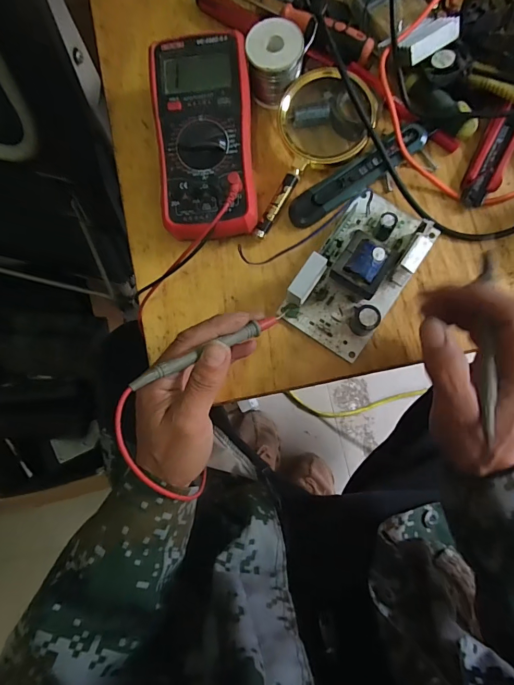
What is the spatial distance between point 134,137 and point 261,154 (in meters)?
0.136

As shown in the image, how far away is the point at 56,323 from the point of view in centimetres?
68.3

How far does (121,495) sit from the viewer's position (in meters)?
0.297

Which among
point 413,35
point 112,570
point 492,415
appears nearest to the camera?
point 492,415

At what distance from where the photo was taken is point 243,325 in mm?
299

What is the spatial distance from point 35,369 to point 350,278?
59.7cm

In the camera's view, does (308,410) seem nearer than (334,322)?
No

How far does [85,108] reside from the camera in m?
0.382

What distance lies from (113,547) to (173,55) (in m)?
0.419

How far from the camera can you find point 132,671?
0.934 ft

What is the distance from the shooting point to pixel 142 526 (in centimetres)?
28.7

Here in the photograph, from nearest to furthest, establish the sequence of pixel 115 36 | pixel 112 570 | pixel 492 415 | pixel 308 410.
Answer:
1. pixel 492 415
2. pixel 112 570
3. pixel 115 36
4. pixel 308 410

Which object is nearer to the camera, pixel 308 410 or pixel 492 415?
pixel 492 415

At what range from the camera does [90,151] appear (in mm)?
414

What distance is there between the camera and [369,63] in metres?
0.386

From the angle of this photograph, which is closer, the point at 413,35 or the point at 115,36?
the point at 413,35

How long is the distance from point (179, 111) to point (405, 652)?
450mm

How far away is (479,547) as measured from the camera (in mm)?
286

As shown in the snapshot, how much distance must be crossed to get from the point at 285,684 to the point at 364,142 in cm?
42.3

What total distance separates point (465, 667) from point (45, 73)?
56.3 cm

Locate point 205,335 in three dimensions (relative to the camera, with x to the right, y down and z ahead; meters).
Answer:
(-0.038, -0.005, 0.292)

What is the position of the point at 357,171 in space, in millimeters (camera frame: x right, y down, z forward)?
(96, -163, 375)

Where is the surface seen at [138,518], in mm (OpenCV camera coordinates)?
(-86, 129, 288)
